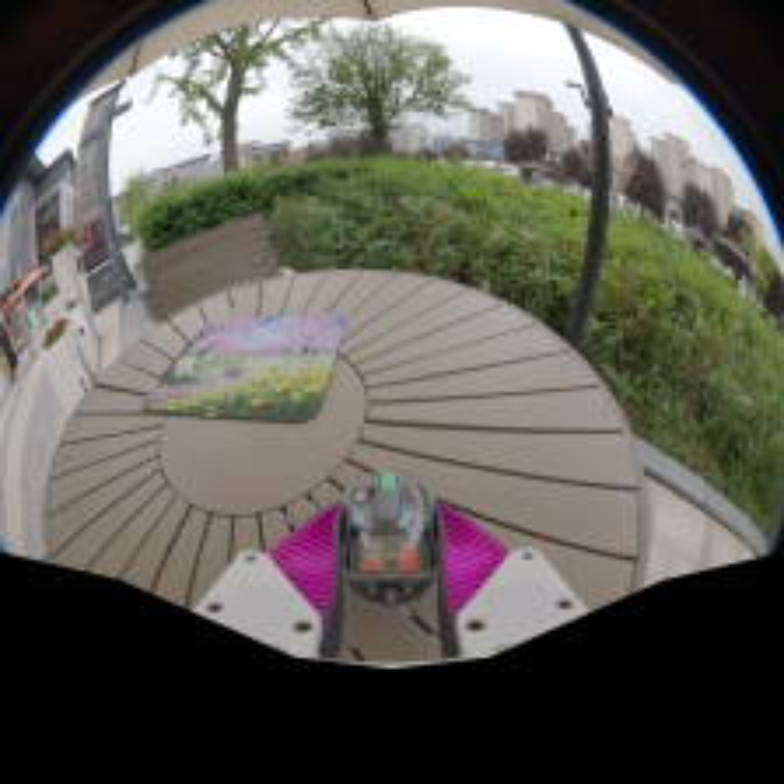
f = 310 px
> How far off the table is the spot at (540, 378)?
0.0 inches
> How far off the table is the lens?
8.7 inches
